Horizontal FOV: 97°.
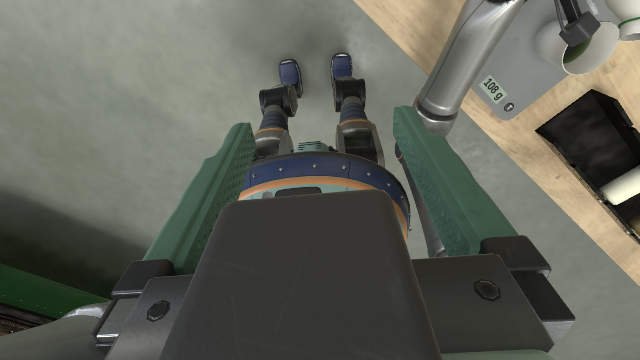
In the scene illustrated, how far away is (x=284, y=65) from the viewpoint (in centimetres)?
134.7

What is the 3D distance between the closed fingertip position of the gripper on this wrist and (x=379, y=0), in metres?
0.416

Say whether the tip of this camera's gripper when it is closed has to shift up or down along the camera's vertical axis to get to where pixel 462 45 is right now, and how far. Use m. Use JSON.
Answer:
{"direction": "up", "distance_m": 0.141}

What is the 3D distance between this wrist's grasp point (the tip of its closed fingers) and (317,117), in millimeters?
1421

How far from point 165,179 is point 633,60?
2018mm

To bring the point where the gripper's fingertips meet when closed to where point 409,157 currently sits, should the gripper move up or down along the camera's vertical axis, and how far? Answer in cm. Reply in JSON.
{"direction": "down", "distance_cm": 2.0}

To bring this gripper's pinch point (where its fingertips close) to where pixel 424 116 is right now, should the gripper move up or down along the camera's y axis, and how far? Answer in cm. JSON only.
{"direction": "up", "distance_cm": 7.2}

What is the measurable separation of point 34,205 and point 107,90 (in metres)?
1.144

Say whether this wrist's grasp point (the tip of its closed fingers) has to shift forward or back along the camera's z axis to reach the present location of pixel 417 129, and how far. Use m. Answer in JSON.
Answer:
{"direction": "back", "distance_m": 0.033}

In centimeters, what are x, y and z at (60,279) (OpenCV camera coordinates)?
(-219.5, 84.2, 241.2)

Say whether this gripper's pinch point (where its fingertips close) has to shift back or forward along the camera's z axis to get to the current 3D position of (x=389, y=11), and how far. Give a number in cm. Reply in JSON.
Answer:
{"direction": "forward", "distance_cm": 31.4}

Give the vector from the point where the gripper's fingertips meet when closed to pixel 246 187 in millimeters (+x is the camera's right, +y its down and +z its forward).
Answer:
(-123, 43, 306)

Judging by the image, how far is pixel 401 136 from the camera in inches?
5.75

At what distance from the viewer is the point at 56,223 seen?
202.4cm

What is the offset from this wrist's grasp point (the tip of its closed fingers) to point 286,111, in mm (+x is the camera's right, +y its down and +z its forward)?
(-118, -208, 827)

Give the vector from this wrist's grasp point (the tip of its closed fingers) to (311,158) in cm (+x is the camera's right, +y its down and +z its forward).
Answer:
(-1.6, -0.6, 31.2)

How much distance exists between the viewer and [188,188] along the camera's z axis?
0.375 feet

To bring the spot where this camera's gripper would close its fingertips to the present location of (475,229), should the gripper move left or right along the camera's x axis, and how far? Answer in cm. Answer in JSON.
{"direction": "right", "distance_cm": 4.3}

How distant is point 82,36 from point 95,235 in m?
1.436

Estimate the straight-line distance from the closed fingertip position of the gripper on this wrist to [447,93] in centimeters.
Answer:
32.7
